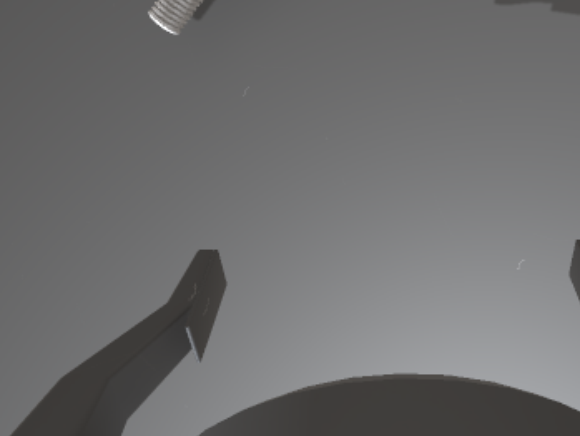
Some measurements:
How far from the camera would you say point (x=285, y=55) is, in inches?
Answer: 12.7
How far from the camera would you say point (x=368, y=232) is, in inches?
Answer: 11.6
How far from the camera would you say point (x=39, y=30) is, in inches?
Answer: 16.9
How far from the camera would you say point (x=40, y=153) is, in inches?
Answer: 16.8
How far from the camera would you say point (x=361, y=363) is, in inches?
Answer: 11.7
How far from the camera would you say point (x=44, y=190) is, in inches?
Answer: 16.8
